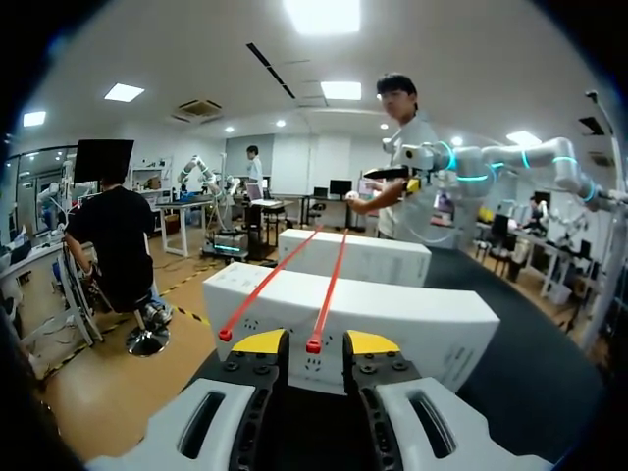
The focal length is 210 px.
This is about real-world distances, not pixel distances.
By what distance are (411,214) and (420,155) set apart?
0.523 meters

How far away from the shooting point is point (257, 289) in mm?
167

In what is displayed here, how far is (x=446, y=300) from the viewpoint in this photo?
6.43 inches

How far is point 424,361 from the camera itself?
0.146 m

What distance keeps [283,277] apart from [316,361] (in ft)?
0.289

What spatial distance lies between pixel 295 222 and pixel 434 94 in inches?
164.42

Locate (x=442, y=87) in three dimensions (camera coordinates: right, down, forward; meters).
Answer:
(1.714, -2.154, 1.894)

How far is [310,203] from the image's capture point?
4.921 metres

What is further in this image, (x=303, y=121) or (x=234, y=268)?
(x=303, y=121)

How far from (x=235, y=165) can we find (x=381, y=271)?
5946mm

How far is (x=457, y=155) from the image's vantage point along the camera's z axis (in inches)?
19.40

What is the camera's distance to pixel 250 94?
8.984 feet

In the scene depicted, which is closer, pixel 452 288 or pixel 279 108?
pixel 452 288

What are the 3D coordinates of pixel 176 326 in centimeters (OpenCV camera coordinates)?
(-106.5, 62.6, 119.5)

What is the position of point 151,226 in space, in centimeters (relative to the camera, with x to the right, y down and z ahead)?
(-105.8, -10.4, 100.2)

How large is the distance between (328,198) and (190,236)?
2.985 meters

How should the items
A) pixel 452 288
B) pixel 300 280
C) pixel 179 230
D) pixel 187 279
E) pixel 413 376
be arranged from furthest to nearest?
1. pixel 179 230
2. pixel 187 279
3. pixel 452 288
4. pixel 300 280
5. pixel 413 376

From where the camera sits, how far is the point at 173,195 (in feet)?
12.409

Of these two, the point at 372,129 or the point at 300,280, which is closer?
the point at 300,280

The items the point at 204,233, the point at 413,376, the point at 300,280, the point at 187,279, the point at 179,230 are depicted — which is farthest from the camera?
the point at 179,230

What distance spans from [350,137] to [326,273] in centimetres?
511.8

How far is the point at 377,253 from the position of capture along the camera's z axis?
0.351 meters

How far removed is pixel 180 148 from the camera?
3.823 metres
